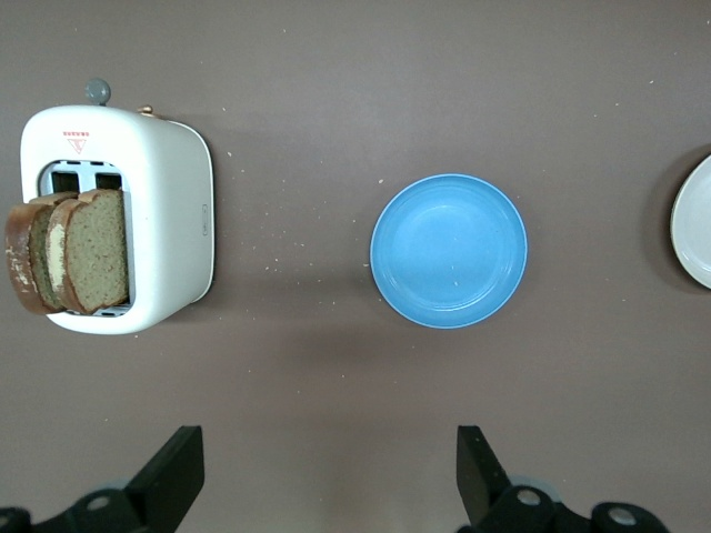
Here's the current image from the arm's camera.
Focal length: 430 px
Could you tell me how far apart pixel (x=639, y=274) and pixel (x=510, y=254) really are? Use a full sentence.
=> The estimated distance from pixel (x=510, y=254) to pixel (x=639, y=274) is 181 millimeters.
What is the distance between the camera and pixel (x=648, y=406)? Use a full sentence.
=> Pixel (x=648, y=406) lies at roughly 609 millimeters from the camera.
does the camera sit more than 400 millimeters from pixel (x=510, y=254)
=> yes
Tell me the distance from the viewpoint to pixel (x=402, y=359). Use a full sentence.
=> From where the picture was taken, pixel (x=402, y=359) is about 601 millimeters away.
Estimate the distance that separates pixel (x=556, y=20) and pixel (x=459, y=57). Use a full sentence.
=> The segment joining pixel (x=556, y=20) and pixel (x=459, y=57) has a length of 121 millimeters.
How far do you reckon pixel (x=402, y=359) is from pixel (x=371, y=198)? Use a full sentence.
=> Pixel (x=402, y=359) and pixel (x=371, y=198) are 226 millimeters apart.
